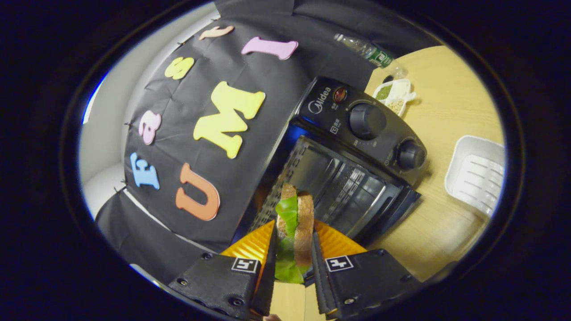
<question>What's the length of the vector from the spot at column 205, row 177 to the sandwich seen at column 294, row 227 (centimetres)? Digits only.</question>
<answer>60.5</answer>
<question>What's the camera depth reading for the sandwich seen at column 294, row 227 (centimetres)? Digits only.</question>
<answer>10.4</answer>
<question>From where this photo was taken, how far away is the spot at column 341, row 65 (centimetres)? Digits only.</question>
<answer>44.2</answer>
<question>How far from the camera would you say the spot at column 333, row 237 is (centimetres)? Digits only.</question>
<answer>9.3</answer>
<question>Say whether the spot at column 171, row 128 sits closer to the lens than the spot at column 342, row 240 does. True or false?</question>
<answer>false</answer>
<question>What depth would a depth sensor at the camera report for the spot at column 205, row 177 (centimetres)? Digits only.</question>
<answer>57.6</answer>
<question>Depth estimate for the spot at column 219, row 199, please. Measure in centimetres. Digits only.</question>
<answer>60.5</answer>
